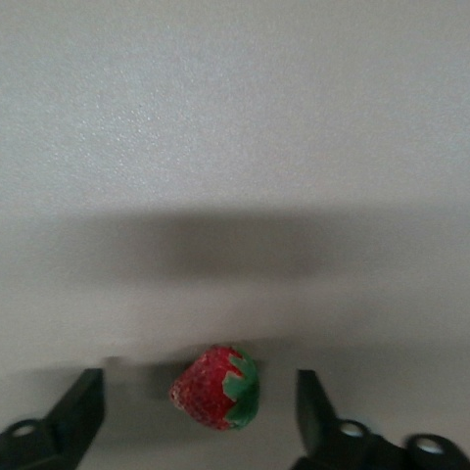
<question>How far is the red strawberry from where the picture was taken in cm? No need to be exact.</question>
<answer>14 cm.</answer>
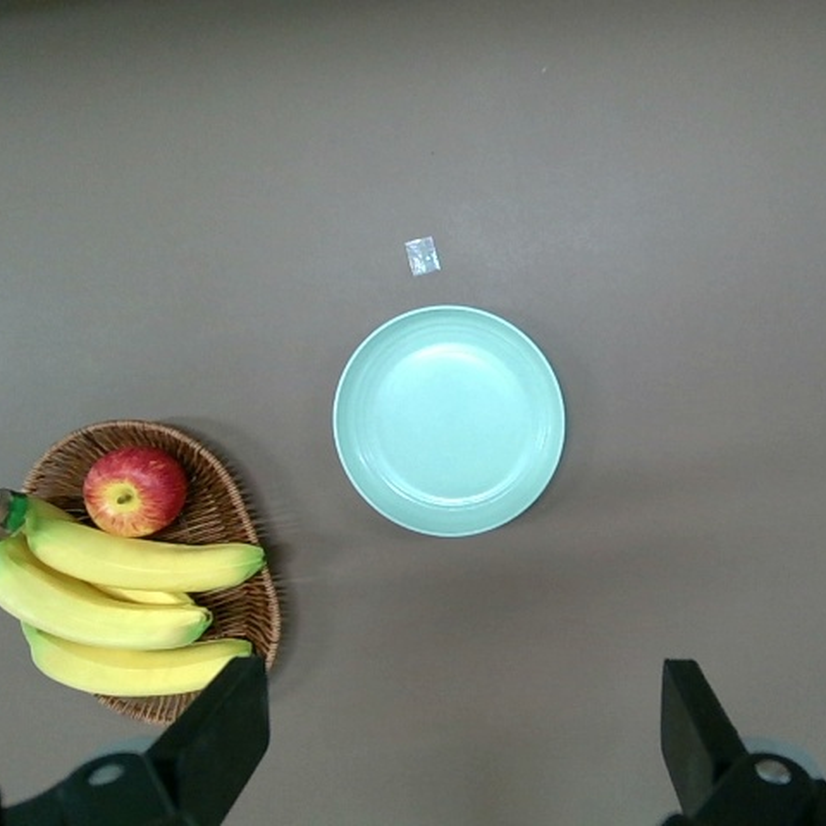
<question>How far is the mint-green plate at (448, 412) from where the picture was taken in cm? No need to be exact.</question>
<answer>58 cm.</answer>
